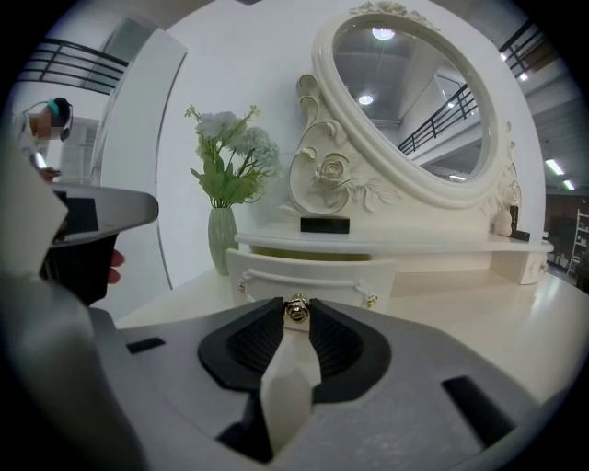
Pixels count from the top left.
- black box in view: yes
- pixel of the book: not in frame
